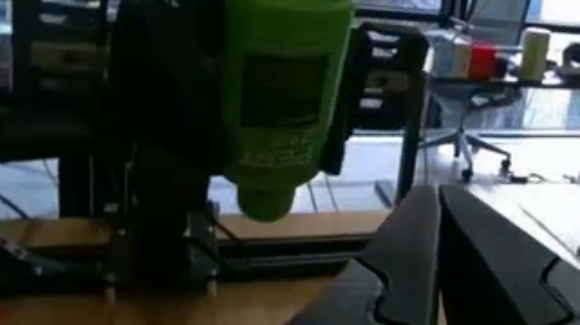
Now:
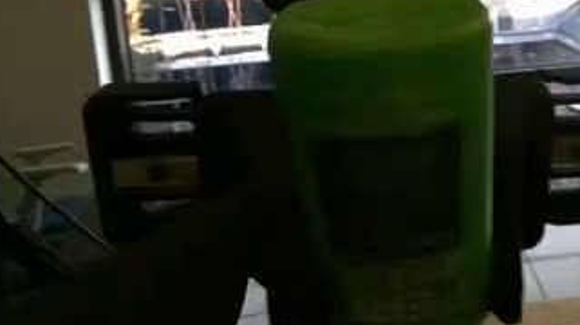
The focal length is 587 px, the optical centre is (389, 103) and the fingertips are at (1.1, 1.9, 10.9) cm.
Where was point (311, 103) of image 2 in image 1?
[248, 33]
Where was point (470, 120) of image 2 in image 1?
[334, 55]
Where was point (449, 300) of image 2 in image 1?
[301, 157]
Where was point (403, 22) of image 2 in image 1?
out of view
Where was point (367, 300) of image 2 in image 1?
[252, 152]
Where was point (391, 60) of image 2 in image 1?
[298, 16]
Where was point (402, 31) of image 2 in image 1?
[306, 1]
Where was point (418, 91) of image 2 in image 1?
[310, 35]
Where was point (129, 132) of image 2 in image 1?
[39, 21]
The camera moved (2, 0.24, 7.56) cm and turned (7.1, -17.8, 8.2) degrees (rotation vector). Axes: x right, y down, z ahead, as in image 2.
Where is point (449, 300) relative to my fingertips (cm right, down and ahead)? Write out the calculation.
Match in image 1: (301, 157)
Lens distortion: small
With the camera's turn undone = (301, 157) rotated by (-7.1, 17.8, -8.2) degrees = (499, 231)
Parallax in y = 231 − 300 = -69 px
Pixels from centre = 231 − 103 = 128 px
Depth = (focal length × move down − pixels from centre × move ahead) / parallax = (587 × 0.24 − 128 × 7.56) / (-69) = (140.88 − 967.68) / (-69) = -826.8 / (-69) = 12.0 cm
Right of the camera = (x − centre x) × depth / focal length = (449 − 389) × 12.0 / 587 = 1.2 cm
Down from the camera = (y − centre y) × depth / focal length = (300 − 103) × 12.0 / 587 = 4.0 cm
Offset = (right, down, depth) − fingertips = (1.2, 4.0, 12.0) − (1.1, 1.9, 10.9) = (0.1, 2.1, 1.1) cm
Would closing now pinch that exact spot? no
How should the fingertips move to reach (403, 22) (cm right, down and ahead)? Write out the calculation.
Match in image 1: out of view, so can't triangulate
Depth by eye ≈ 9.9 cm
Right of the camera = (x − centre x) × depth / focal length = (403 − 389) × 9.9 / 587 = 0.2 cm
Down from the camera = (y − centre y) × depth / focal length = (22 − 103) × 9.9 / 587 = -1.4 cm
Offset = (right, down, depth) − fingertips = (0.2, -1.4, 9.9) − (1.1, 1.9, 10.9) = (-0.9, -3.3, -1.0) cm
Would closing now pinch that exact spot? no
